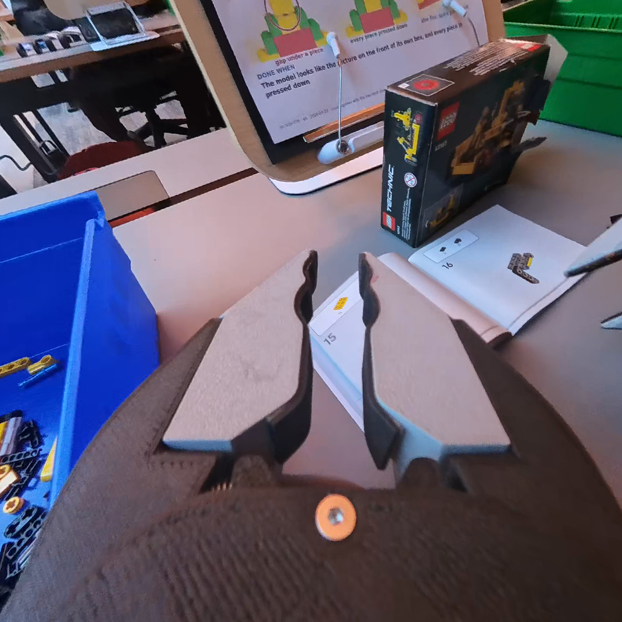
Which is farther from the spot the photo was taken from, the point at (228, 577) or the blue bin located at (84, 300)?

the blue bin located at (84, 300)

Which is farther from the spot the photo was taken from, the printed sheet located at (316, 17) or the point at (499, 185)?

the point at (499, 185)

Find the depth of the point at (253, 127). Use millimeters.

258 mm

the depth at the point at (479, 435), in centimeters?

6.4 cm

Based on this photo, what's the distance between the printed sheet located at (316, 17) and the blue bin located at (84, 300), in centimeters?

27.5 cm

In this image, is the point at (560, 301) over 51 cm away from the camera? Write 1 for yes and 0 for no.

0

